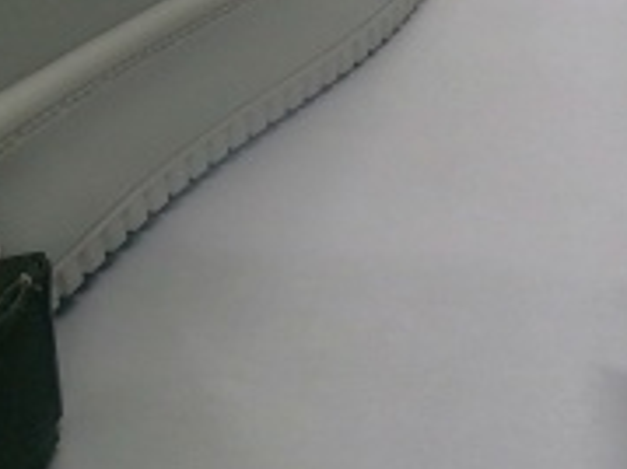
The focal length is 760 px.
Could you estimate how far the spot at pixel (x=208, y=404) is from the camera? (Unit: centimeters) 10.5
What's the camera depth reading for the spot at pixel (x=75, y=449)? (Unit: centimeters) 10.0
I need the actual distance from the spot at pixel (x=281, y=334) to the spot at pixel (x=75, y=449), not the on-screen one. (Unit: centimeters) 3.3
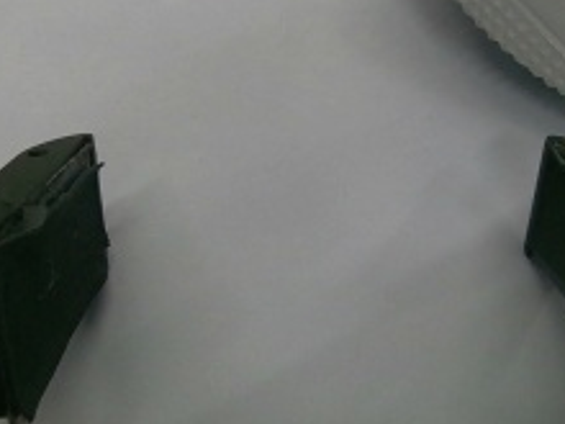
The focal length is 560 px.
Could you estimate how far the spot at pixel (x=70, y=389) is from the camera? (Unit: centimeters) 9.7
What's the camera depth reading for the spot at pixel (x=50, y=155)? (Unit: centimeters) 8.2
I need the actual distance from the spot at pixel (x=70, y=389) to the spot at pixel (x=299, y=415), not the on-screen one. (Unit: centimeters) 3.9
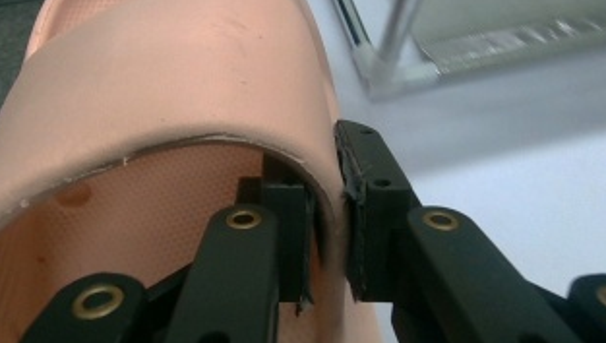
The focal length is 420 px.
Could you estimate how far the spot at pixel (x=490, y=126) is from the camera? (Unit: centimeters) 20.6
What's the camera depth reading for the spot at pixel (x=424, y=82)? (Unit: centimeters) 21.2
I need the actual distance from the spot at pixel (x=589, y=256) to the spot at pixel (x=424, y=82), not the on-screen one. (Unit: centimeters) 10.6
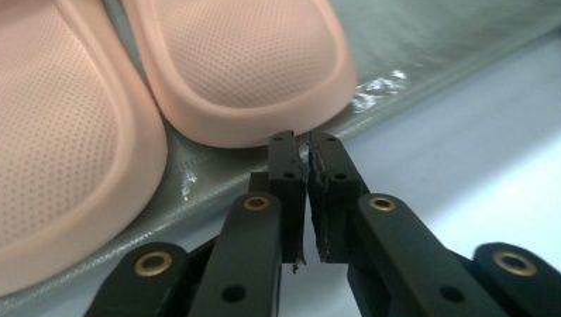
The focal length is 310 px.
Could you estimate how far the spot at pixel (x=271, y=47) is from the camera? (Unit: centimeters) 11.8
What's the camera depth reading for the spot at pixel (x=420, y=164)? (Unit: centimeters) 13.5
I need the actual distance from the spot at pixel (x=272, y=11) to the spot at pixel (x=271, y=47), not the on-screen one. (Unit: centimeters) 1.8
